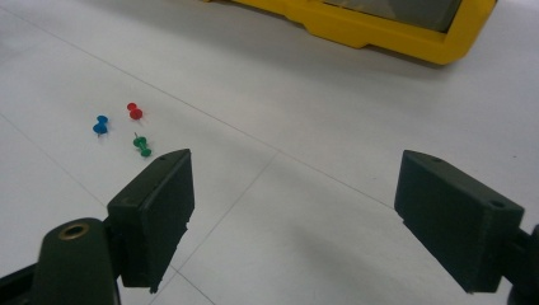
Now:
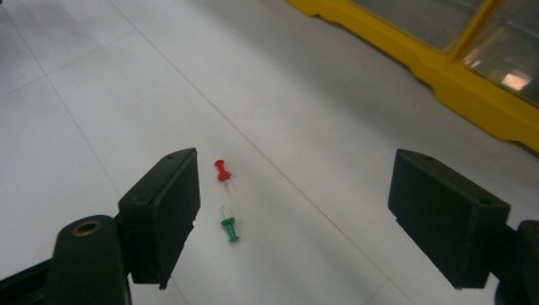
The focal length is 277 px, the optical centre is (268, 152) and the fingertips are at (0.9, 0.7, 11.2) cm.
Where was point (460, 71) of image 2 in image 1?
[319, 6]
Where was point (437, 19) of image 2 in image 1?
out of view
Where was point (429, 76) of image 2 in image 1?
[298, 16]
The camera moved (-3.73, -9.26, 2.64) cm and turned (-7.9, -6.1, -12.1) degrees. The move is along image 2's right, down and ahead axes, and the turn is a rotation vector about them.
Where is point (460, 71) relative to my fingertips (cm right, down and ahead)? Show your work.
Match in image 1: (319, 6)
Lens distortion: small
Corrected for the turn = (319, 6) rotated by (7.9, 6.1, 12.1) degrees = (394, -33)
Shift in y = -33 - 71 = -104 px
Pixels from centre = -33 - 152 = -185 px
Depth = (focal length × move down - pixels from centre × move ahead) / shift = (277 × (-9.26) - (-185) × 2.64) / (-104) = (-2565.02 - (-488.4)) / (-104) = -2076.62 / (-104) = 20.0 cm
Right of the camera = (x - centre x) × depth / focal length = (460 - 268) × 20.0 / 277 = 13.9 cm
Down from the camera = (y - centre y) × depth / focal length = (71 - 152) × 20.0 / 277 = -5.8 cm
From the fingertips = (right, down, depth) - fingertips = (13.9, -5.8, 20.0) - (0.9, 0.7, 11.2) = (13.0, -6.5, 8.8) cm
Between the fingers? no
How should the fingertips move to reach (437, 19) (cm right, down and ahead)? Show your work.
Match in image 1: out of view, so can't triangulate
Depth by eye ≈ 19.2 cm
Right of the camera = (x - centre x) × depth / focal length = (437 - 268) × 19.2 / 277 = 11.7 cm
Down from the camera = (y - centre y) × depth / focal length = (19 - 152) × 19.2 / 277 = -9.2 cm
From the fingertips = (right, down, depth) - fingertips = (11.7, -9.2, 19.2) - (0.9, 0.7, 11.2) = (10.8, -9.9, 8.0) cm
Between the fingers? no
